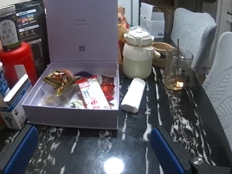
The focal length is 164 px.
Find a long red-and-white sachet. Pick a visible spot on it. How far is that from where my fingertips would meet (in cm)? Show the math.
Where the fingertips would meet: at (95, 126), depth ≈ 12.9 cm
Long red-and-white sachet: at (92, 96), depth ≈ 40.2 cm
Ahead = object depth - fingertip depth = 40.2 - 12.9 = 27.3 cm
Right of the fingertips ≈ -0.5 cm
Down from the fingertips ≈ 0.2 cm
Total distance = √(ahead² + right² + down²) = √(27.3² + (-0.5)² + 0.2²) = 27.3 cm
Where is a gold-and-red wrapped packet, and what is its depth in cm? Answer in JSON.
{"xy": [59, 79], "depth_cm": 39.9}
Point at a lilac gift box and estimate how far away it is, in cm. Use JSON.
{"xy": [71, 120], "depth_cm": 35.1}
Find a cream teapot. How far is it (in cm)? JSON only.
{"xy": [137, 57], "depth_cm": 46.0}
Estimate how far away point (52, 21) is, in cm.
47.3
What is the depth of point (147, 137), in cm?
32.2
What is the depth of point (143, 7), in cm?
91.4
